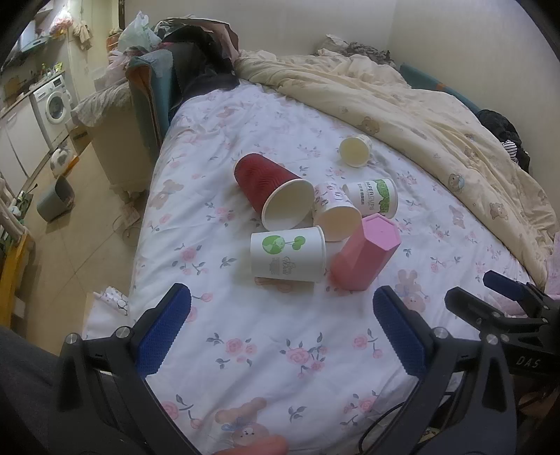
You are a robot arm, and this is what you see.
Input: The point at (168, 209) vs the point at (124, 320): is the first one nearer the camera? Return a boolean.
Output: True
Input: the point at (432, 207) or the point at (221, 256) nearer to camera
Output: point at (221, 256)
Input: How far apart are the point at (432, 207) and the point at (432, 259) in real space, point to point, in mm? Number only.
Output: 139
